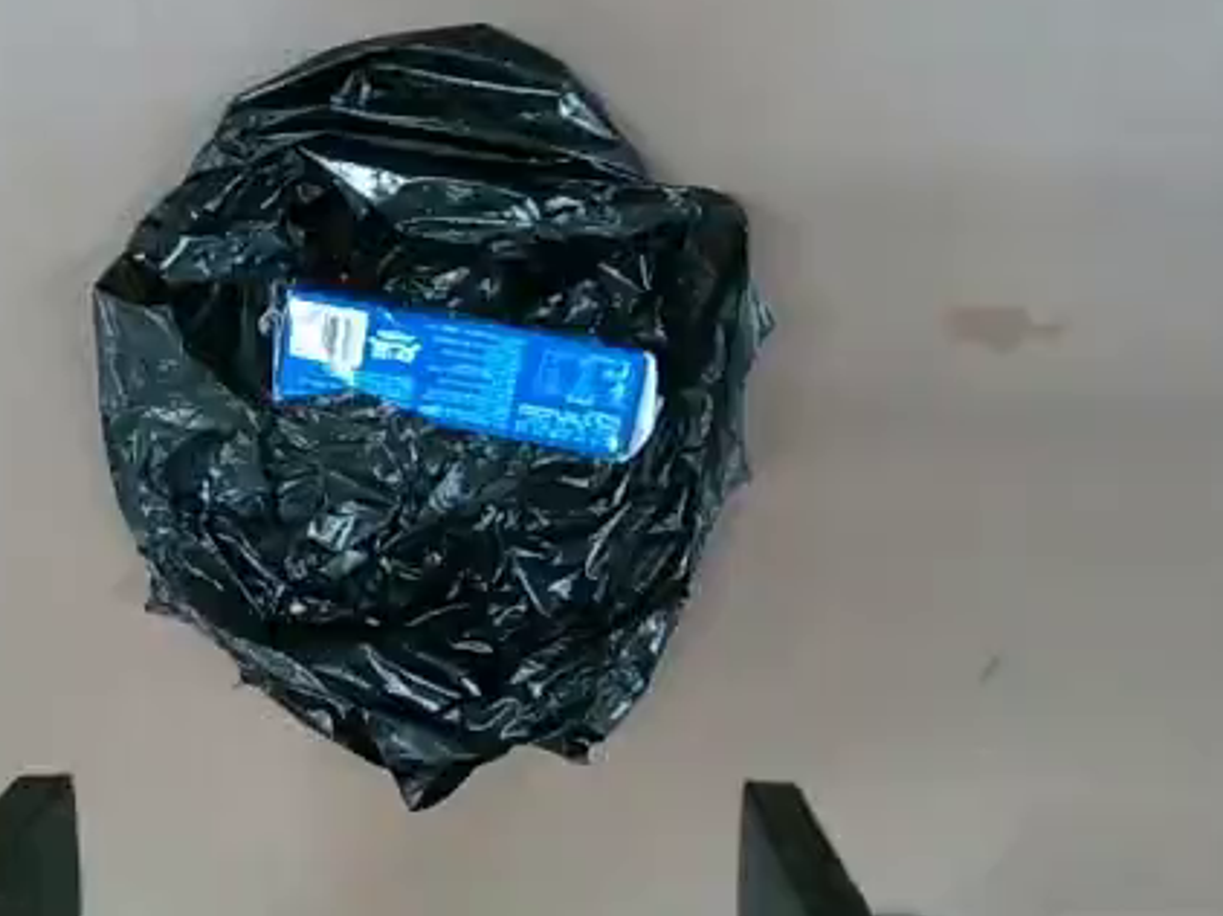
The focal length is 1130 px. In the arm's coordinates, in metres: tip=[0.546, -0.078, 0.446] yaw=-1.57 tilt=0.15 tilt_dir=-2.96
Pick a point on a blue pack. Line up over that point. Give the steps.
Blue pack: at (462, 369)
Where the gripper would land: (448, 321)
Offset right in the picture ≈ 0.006 m
Offset up in the picture ≈ -0.024 m
Picture right, in the arm's axes = (cos(yaw), sin(yaw)) = (cos(-1.57), sin(-1.57)) = (0.001, -1.000)
Picture up, in the arm's axes = (-sin(yaw), cos(yaw)) = (1.000, 0.001)
Move = offset right * picture right + offset up * picture up = 0.006 * (0.001, -1.000) + (-0.024) * (1.000, 0.001) = (-0.024, -0.006) m
Target = tip + move = (0.546, -0.078) + (-0.024, -0.006) = (0.522, -0.084) m
Distance to move = sqrt((-0.024)^2 + (-0.006)^2) = 0.025 m
Lined up before moving (within 0.02 m)? 0.025 >= 0.02, so no
